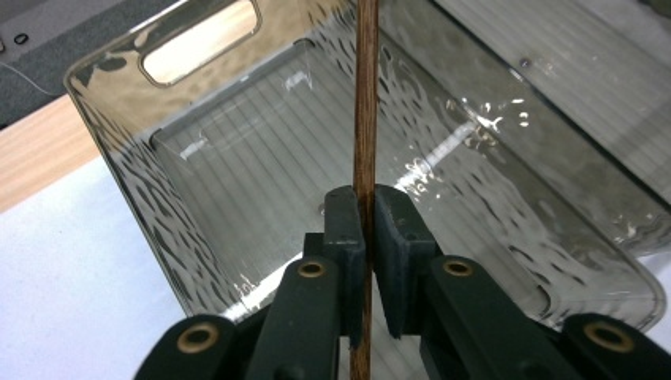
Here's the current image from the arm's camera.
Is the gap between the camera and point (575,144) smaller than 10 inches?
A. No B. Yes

B

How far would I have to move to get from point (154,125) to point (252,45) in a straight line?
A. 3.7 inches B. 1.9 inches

A

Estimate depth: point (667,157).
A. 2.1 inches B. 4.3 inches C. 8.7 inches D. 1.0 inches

C

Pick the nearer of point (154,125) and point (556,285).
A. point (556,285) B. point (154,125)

A

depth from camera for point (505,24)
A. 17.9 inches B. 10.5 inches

B

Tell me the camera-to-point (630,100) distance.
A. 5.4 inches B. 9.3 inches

B

